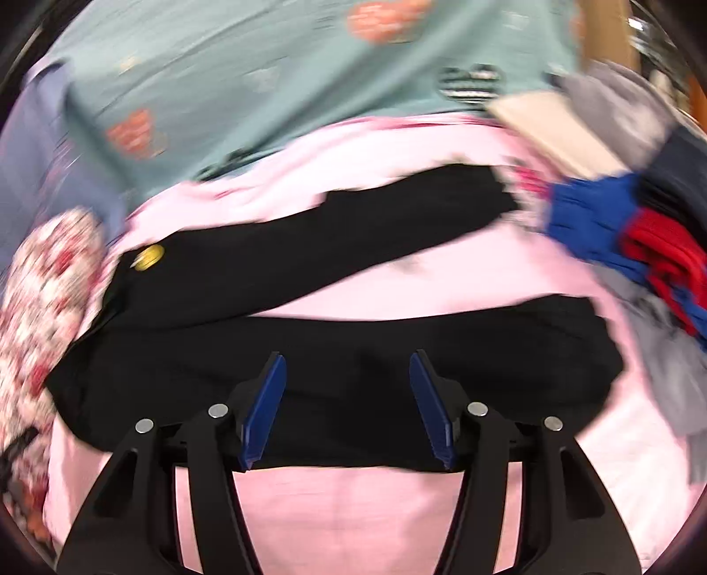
Depth check: which is nearer the camera, pixel <472, 87> or pixel <340, 295>?
pixel <340, 295>

Depth order question: does pixel <491, 431> come after pixel <521, 349> going away from the camera?
No.

Pick the farther one: pixel <536, 246> or pixel <166, 211>.
pixel <166, 211>

Compute the depth of pixel <386, 301> in camera coordinates. Answer in centimetres. Just the number.
25.8

From pixel <491, 431>, how far is pixel <386, 301> in centimetres? Just the number.
19.8

Straight-line distance, pixel <340, 295> to pixel <536, 246> in centimetres? Just the number.
22.7

